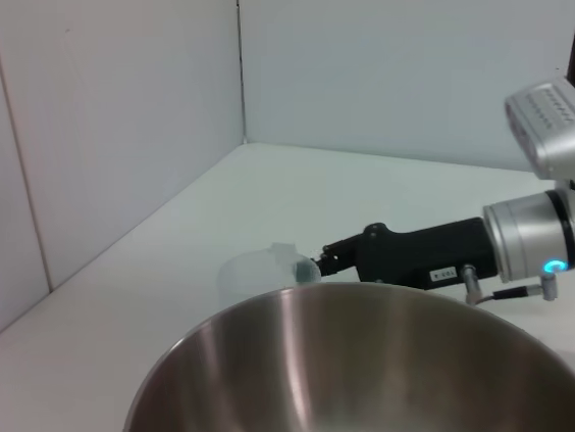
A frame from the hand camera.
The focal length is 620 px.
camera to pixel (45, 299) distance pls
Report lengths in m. Maybe 0.534 m.
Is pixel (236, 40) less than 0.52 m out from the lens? no
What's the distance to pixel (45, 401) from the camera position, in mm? Estimated at 427 mm.
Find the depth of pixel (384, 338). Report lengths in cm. Maybe 37.9 cm.
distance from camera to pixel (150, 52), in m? 0.629 m, roughly.
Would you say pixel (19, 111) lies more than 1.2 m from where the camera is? no
